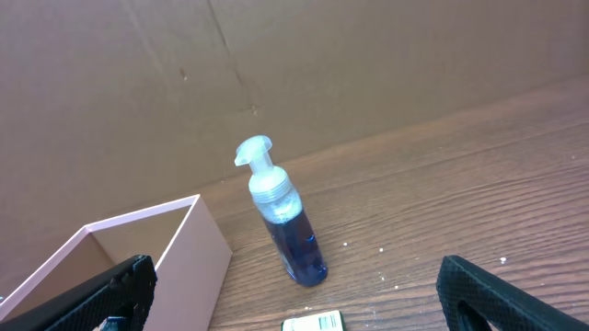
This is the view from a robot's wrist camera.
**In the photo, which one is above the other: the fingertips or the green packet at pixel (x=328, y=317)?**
the fingertips

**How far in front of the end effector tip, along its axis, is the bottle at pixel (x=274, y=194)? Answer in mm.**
about 176mm

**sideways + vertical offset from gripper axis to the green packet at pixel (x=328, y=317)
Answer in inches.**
1.2in to the right, 6.1in down

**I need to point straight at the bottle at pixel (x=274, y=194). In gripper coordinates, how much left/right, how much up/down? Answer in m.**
0.018m to the left, 0.074m down

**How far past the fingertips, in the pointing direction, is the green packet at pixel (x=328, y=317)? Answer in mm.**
about 105mm

